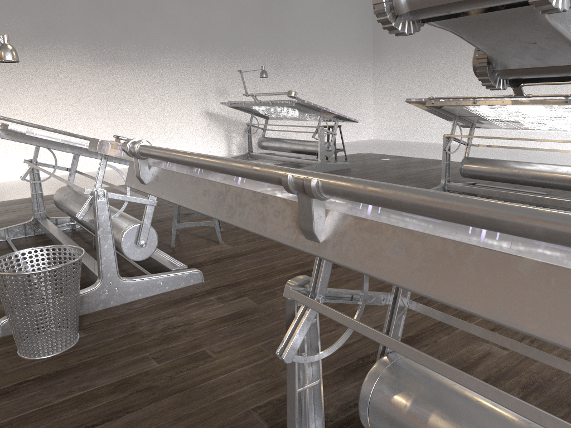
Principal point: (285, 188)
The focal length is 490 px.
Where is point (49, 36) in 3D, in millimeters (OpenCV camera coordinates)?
(-3157, -2029, 6602)

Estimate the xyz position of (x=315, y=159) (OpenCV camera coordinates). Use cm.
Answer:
(42, -40, 691)

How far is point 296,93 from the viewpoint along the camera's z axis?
227 inches

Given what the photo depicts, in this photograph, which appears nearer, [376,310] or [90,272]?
[376,310]

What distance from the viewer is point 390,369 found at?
3.70 feet

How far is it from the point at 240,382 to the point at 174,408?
0.24 m

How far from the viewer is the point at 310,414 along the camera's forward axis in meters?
1.18

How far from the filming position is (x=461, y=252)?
30 cm

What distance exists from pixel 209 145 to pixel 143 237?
582cm

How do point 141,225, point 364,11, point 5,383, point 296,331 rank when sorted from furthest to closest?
point 364,11, point 141,225, point 5,383, point 296,331

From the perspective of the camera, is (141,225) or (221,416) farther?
(141,225)

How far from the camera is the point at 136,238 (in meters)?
2.52

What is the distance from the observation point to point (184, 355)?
1.92 metres

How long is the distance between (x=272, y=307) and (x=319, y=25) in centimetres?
784

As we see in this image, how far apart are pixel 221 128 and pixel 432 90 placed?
13.0 feet

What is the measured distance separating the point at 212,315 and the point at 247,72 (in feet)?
22.1

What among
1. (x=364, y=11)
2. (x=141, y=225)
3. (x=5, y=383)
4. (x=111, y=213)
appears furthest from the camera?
(x=364, y=11)

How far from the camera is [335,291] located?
1092 mm

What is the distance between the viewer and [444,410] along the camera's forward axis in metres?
0.99

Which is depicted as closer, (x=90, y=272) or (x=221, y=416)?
(x=221, y=416)

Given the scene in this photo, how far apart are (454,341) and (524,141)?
6.81m

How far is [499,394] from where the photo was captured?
2.14ft

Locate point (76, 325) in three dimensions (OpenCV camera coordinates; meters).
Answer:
(-0.94, 0.62, 2.21)
